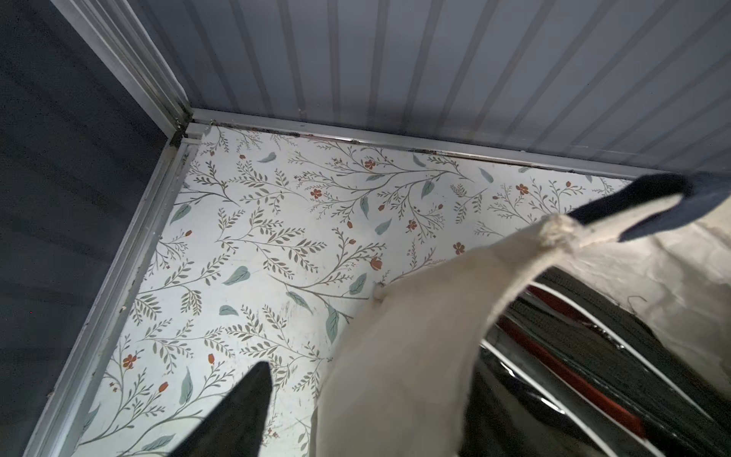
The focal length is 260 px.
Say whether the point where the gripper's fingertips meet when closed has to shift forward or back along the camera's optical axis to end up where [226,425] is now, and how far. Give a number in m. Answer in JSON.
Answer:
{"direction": "back", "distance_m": 0.029}

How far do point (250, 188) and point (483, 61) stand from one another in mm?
348

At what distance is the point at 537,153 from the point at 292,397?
1.668 feet

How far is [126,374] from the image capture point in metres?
0.274

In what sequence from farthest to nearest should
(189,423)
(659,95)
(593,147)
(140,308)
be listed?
(593,147), (659,95), (140,308), (189,423)

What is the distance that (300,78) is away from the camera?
37.3 cm

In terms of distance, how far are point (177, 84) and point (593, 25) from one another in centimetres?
56.1

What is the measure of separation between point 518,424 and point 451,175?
0.368 metres

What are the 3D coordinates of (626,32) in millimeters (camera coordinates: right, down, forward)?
(289, -202, 283)

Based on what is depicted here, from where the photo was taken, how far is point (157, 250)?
32.6 centimetres

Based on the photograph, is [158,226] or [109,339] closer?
[109,339]

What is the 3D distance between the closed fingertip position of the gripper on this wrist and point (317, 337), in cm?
22.4

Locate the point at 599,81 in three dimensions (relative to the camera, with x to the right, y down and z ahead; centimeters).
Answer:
(30.3, -17.7, 33.1)

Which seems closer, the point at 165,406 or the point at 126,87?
the point at 165,406

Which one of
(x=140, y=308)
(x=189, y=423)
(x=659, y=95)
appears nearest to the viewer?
(x=189, y=423)

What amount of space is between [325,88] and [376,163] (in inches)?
5.04

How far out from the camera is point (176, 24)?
12.89 inches

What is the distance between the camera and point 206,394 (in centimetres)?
27.2

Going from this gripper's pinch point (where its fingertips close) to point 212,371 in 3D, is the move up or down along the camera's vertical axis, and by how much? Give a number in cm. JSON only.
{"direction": "down", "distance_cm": 9.7}

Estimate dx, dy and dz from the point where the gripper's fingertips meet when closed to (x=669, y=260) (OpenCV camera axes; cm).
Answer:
(17.5, -3.3, 5.2)

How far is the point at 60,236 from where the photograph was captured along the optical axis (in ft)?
0.976

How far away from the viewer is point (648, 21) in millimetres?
273

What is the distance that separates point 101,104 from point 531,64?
1.804 ft

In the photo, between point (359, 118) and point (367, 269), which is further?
point (359, 118)

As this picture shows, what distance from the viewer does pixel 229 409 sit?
70mm

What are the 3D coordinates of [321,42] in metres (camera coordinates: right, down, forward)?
(-0.056, -0.219, 0.326)

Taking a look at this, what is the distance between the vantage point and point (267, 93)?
15.82 inches
